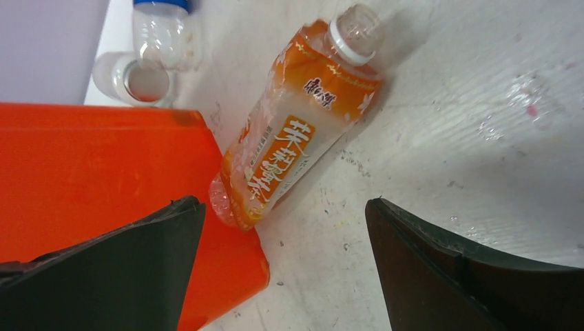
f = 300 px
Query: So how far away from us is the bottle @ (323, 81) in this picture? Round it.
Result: 17 centimetres.
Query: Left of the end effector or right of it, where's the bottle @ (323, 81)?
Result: Right.
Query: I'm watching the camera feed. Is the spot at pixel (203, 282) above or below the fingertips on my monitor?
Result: Below.
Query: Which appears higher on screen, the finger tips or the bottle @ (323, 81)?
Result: The bottle @ (323, 81).
